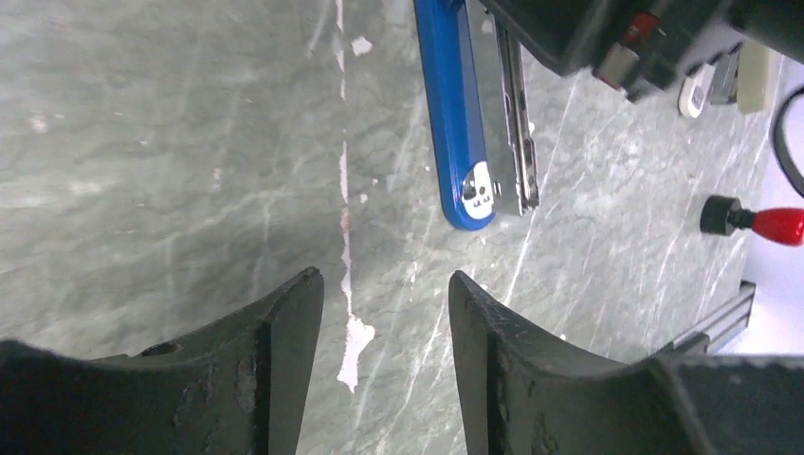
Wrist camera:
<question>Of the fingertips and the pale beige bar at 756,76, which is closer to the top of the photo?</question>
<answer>the pale beige bar at 756,76</answer>
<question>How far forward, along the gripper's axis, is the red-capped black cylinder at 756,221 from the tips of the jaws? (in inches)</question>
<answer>6.8 in</answer>
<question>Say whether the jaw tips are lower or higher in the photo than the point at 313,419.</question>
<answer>higher</answer>
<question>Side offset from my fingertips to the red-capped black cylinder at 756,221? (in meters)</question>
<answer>0.343 m to the right</answer>
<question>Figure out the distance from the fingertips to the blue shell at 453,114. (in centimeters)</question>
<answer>8.1 cm</answer>
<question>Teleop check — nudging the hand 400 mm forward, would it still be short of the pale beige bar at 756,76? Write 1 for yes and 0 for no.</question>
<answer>0</answer>
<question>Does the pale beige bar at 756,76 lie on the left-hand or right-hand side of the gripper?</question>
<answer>right</answer>
